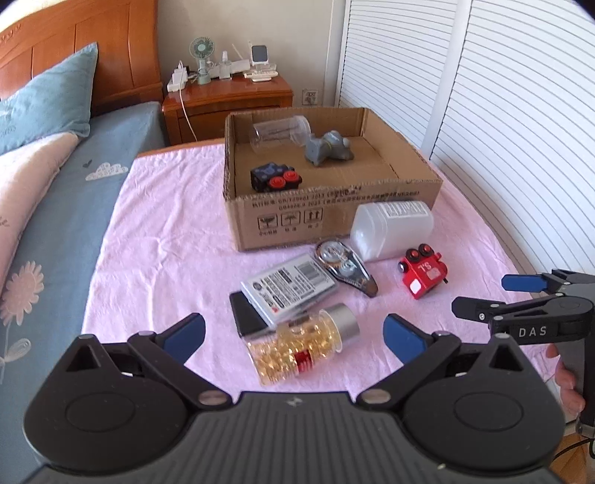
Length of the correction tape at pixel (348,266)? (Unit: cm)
Around 8.5 centimeters
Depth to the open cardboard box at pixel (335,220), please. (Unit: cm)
Around 30.4 centimeters
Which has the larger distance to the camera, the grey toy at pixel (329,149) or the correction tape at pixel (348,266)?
The grey toy
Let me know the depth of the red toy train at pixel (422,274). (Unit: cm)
Around 26.9 centimeters
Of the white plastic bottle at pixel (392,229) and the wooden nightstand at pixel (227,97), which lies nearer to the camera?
The white plastic bottle
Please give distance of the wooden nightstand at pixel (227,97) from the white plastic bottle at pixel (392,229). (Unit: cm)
Around 84.1 centimeters
